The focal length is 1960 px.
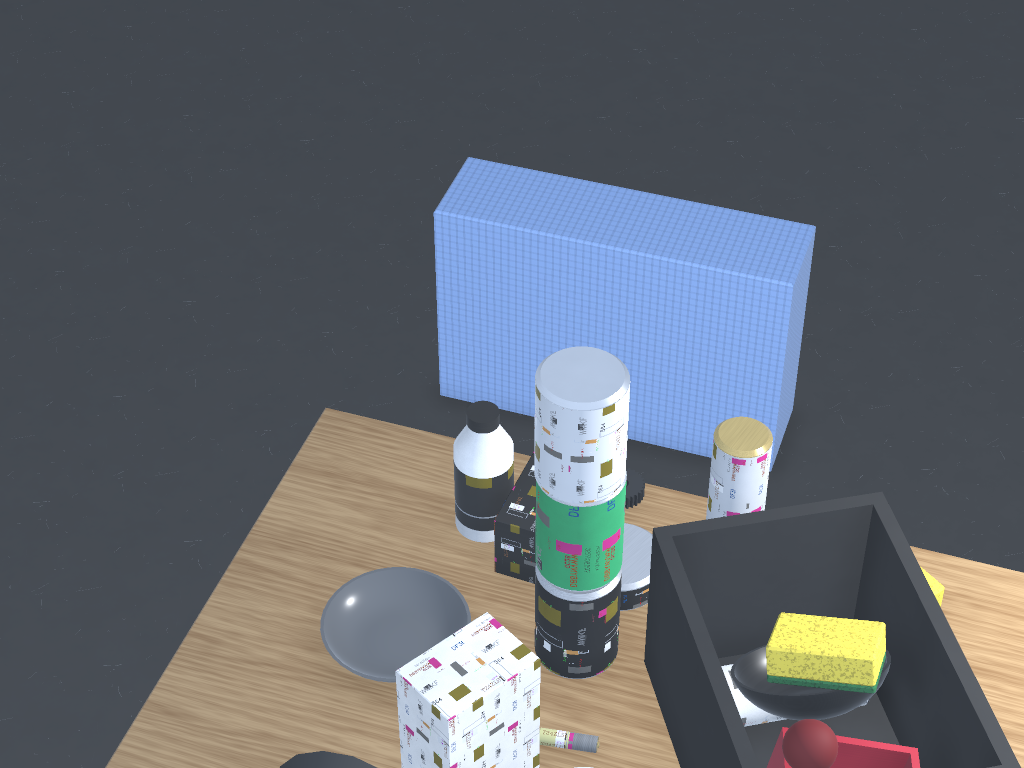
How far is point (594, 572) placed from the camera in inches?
64.07

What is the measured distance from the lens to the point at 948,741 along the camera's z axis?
5.058ft

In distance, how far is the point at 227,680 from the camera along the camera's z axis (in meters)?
1.716

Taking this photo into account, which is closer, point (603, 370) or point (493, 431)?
point (603, 370)

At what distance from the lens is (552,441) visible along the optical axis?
1.528 meters

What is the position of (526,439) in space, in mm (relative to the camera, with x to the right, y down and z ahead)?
(25, 94, 3322)

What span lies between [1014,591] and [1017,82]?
255.8 cm

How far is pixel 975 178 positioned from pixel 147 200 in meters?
1.634

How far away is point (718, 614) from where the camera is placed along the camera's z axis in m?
1.690

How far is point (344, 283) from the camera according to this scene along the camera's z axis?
3637 millimetres

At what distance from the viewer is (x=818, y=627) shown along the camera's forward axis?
5.117 ft

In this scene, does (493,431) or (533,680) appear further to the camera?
(493,431)

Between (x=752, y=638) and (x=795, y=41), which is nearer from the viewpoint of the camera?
(x=752, y=638)

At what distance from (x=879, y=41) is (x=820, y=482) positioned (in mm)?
1391

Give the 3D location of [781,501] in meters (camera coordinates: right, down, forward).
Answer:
(0.442, 0.193, 3.211)

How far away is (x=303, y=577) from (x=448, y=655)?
32.1 cm

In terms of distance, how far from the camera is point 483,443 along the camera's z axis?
1769 mm
